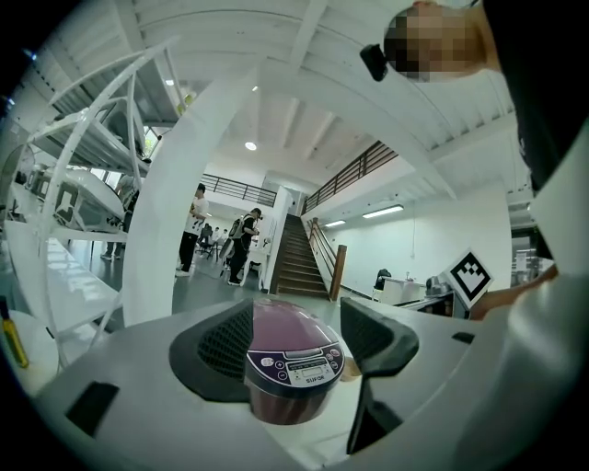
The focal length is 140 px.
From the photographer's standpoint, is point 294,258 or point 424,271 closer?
point 424,271

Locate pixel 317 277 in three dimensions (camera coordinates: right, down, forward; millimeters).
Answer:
(510, 1125, 3435)

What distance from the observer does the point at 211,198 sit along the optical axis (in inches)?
216.21

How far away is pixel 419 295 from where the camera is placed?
1823 millimetres

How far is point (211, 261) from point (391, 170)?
17.183 feet

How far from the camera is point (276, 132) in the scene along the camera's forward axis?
5.448 m

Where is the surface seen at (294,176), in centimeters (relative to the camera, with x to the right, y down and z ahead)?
(-20.8, -301.6, 696.1)

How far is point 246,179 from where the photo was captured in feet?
21.101

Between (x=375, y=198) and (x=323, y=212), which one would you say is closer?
(x=375, y=198)

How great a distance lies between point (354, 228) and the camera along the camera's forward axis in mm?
4664

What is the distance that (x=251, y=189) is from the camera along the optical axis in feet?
20.085

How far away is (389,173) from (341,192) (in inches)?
62.39

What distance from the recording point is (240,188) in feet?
19.812

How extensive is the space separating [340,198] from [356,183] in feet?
2.312

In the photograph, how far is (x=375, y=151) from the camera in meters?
2.725

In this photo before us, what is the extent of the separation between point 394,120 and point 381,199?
6.800ft

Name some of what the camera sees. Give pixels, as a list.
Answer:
- cooker (290, 363)

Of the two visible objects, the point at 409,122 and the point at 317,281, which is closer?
the point at 409,122
